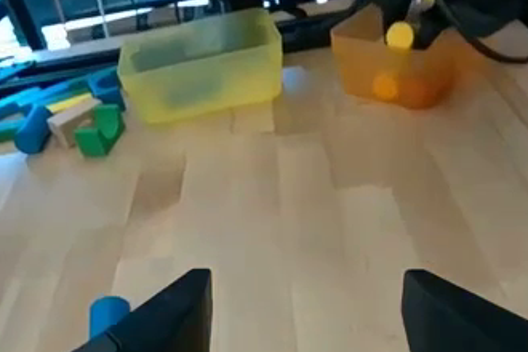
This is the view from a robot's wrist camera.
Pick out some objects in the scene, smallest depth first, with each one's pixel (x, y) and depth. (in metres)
1. natural wood block: [63, 124], 0.578 m
2. blue wooden block: [32, 135], 0.589 m
3. blue wooden block: [104, 85], 0.659 m
4. blue wooden block: [58, 92], 0.680 m

